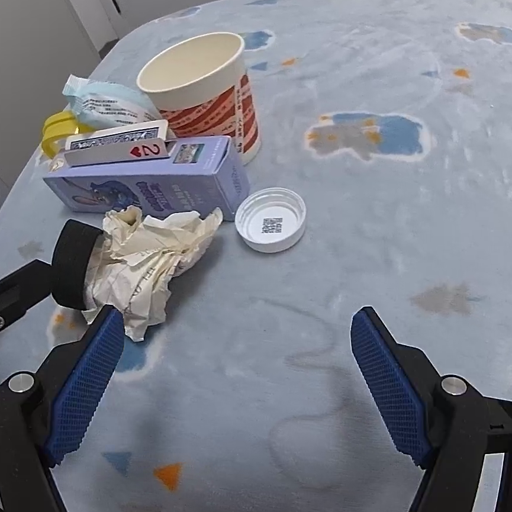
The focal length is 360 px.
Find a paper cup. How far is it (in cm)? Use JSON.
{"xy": [196, 82], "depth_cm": 19.0}
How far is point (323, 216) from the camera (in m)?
0.21
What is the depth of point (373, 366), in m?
0.10
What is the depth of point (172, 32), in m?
0.49
